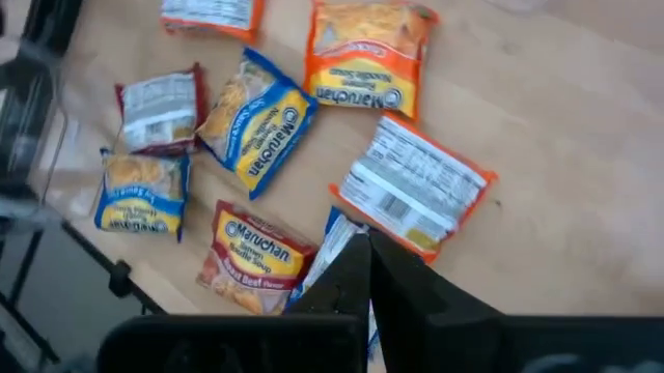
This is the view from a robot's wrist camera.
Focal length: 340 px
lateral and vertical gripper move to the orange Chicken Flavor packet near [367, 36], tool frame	right by 24 mm; up by 80 mm
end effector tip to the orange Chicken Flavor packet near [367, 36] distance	285 mm
